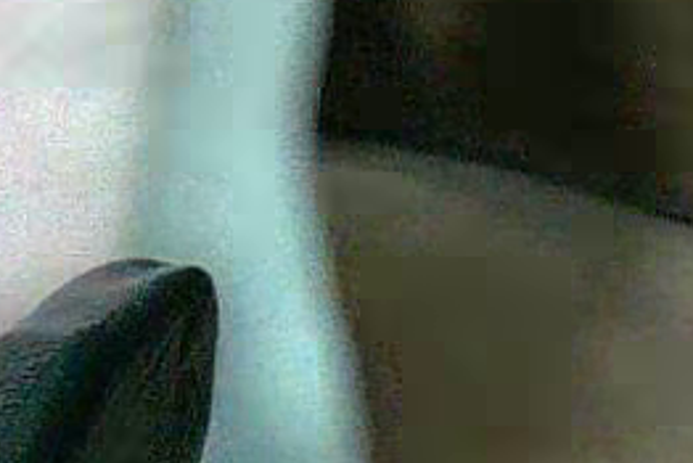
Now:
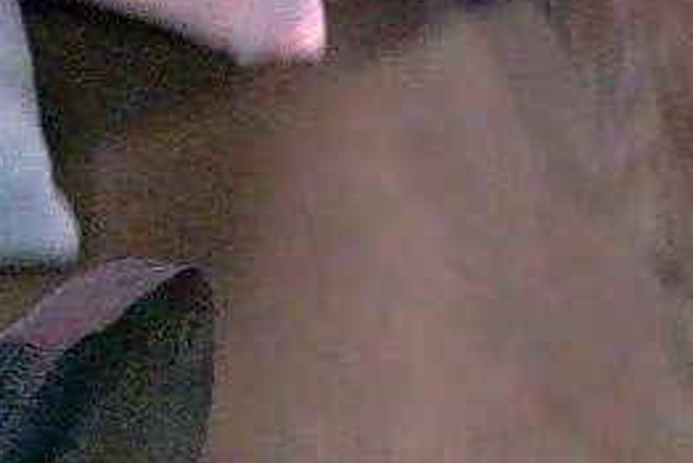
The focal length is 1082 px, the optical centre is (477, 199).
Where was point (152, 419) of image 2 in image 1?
on the gripper
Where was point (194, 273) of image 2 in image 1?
on the gripper
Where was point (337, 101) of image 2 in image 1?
out of view
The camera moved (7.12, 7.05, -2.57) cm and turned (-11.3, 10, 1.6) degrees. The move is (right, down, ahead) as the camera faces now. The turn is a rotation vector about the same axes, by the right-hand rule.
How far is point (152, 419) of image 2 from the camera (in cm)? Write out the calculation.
In image 1: it moves with the camera, so can't triangulate
Depth ~ 8.3 cm
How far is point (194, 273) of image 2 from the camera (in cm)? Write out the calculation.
In image 1: it moves with the camera, so can't triangulate
Depth ~ 10.0 cm
